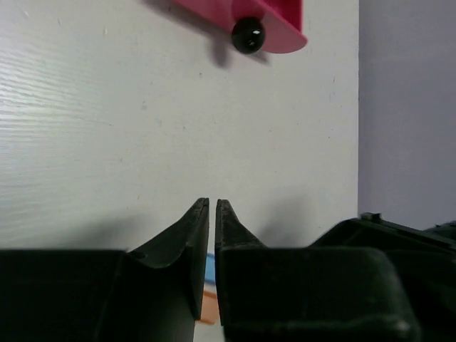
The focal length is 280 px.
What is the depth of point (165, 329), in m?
0.062
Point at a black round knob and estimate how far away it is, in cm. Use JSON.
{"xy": [247, 35], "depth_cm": 24.1}
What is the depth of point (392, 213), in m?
0.646
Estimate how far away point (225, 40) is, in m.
0.277
